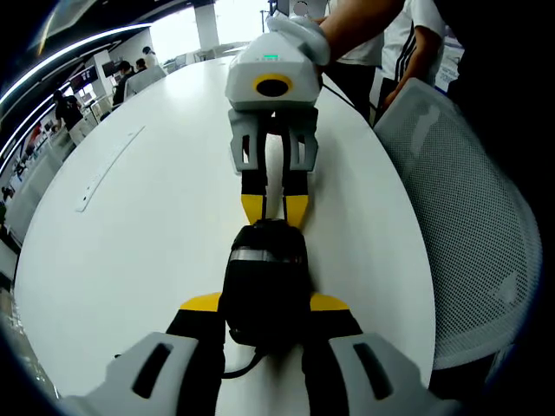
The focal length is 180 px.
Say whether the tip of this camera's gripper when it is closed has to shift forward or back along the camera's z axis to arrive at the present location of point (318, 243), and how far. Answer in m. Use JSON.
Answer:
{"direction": "forward", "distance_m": 0.066}

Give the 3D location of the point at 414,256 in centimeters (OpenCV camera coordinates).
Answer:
(16.8, 5.4, 16.4)

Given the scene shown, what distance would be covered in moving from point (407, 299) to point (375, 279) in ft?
0.159

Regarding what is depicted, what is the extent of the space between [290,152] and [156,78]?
1.668 m

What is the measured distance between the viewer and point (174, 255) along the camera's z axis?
175 millimetres

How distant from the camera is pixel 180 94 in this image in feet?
1.706

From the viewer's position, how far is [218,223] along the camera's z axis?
197 mm

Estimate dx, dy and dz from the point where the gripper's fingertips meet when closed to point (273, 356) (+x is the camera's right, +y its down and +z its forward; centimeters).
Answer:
(-0.3, 6.5, 0.4)

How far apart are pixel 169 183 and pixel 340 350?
0.274m

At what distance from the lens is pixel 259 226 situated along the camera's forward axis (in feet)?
0.328

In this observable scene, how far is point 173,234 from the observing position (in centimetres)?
18.9

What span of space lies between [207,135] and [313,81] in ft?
0.843

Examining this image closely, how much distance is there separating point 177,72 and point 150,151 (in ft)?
4.556

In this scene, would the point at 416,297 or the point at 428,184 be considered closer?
the point at 416,297

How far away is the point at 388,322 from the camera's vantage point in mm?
127

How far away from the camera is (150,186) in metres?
0.237

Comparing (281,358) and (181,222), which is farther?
(181,222)

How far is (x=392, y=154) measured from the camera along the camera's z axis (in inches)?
11.49

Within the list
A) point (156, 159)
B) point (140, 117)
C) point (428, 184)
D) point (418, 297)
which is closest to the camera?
point (418, 297)

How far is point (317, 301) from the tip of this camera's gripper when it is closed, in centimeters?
3.2

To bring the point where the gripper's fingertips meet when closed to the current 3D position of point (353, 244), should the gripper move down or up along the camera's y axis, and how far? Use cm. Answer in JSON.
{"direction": "up", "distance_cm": 2.3}

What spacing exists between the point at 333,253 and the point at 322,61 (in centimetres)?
17.5

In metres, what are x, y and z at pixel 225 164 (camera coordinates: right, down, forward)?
(-0.070, -0.067, 0.255)

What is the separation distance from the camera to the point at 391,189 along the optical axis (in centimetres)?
22.2

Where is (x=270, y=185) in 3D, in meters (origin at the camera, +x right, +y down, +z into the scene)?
(-0.002, -0.031, 0.227)

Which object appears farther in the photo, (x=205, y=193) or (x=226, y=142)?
(x=226, y=142)

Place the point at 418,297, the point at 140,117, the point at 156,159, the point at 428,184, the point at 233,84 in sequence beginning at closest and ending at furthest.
the point at 233,84, the point at 418,297, the point at 428,184, the point at 156,159, the point at 140,117
